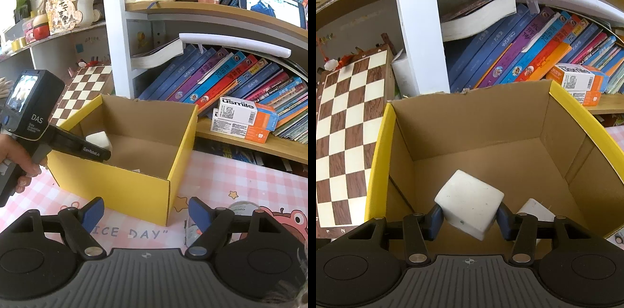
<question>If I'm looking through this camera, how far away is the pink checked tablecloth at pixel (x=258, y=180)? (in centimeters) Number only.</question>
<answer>34</answer>
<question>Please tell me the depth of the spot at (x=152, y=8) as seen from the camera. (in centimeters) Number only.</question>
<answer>26</answer>
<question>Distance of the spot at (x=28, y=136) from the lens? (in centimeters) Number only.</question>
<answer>15</answer>
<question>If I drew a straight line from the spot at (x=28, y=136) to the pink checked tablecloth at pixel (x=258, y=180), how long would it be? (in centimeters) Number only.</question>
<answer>41</answer>
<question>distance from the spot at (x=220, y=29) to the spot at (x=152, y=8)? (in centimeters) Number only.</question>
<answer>29</answer>
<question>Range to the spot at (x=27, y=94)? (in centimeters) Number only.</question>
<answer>14</answer>
